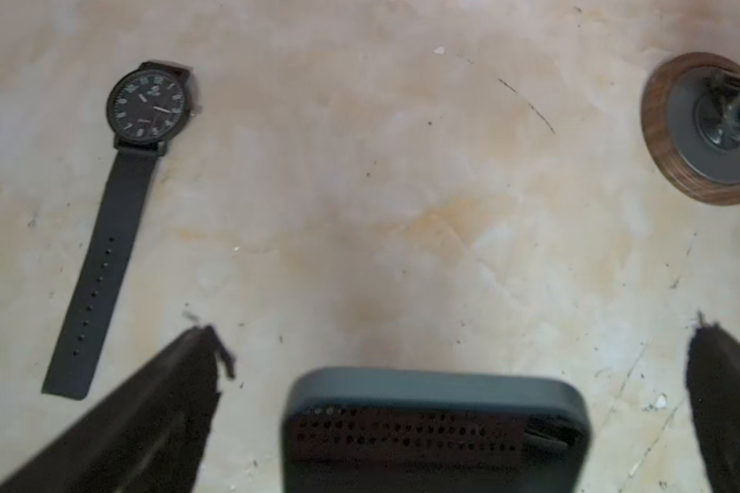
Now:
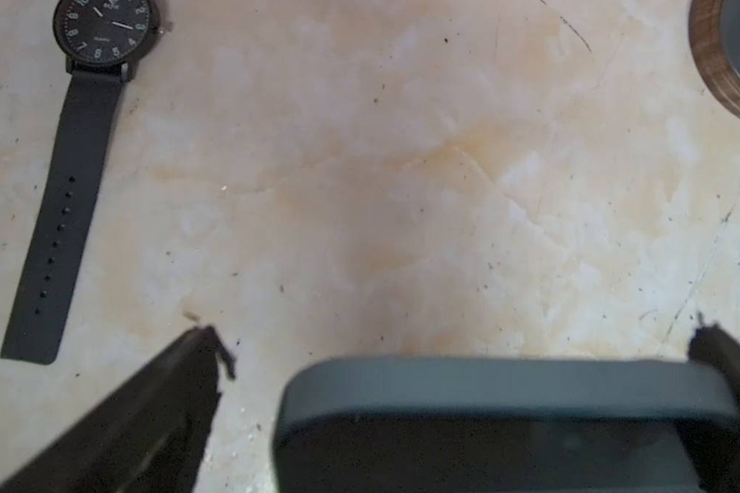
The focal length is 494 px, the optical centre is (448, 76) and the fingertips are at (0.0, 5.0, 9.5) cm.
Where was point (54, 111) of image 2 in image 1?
[101, 180]
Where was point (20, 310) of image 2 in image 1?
[60, 351]
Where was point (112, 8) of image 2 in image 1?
[154, 95]
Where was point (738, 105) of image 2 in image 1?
[684, 183]
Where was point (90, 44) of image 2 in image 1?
[134, 124]
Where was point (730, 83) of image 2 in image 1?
[676, 163]
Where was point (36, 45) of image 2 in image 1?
[90, 125]
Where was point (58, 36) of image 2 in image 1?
[109, 117]
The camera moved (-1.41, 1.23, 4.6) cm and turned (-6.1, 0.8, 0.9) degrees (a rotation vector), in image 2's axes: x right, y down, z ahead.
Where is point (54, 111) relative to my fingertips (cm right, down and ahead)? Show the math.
Same point in image 1: (101, 180)
Lens distortion: small
Corrected for the turn = (101, 180) rotated by (6.1, -0.8, -0.9) degrees = (98, 132)
Disparity in x = 98 - 54 = 44 px
Pixels from centre = 98 - 448 = -350 px
Depth = (focal length * move right - pixels from centre * move ahead) / disparity = (494 * (-1.41) - (-350) * 4.6) / 44 = (-696.54 - (-1610)) / 44 = 913.46 / 44 = 20.8 cm
Right of the camera = (x - centre x) * depth / focal length = (54 - 448) * 20.8 / 494 = -16.6 cm
Down from the camera = (y - centre y) * depth / focal length = (111 - 76) * 20.8 / 494 = 1.5 cm
Offset = (right, down, depth) - fingertips = (-16.6, 1.5, 20.8) - (0.0, 5.0, 9.5) = (-16.6, -3.5, 11.3) cm
Is that point where the fingertips would close? no
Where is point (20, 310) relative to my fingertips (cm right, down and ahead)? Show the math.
Same point in image 1: (60, 351)
Lens distortion: small
Corrected for the turn = (60, 351) rotated by (6.1, -0.8, -0.9) degrees = (73, 294)
Disparity in x = 73 - 20 = 53 px
Pixels from centre = 73 - 448 = -375 px
Depth = (focal length * move right - pixels from centre * move ahead) / disparity = (494 * (-1.41) - (-375) * 4.6) / 53 = (-696.54 - (-1725)) / 53 = 1028.46 / 53 = 19.4 cm
Right of the camera: about -16.9 cm
Down from the camera: about 8.6 cm
Offset = (right, down, depth) - fingertips = (-16.9, 8.6, 19.4) - (0.0, 5.0, 9.5) = (-16.9, 3.6, 9.9) cm
Is that point where the fingertips would close? no
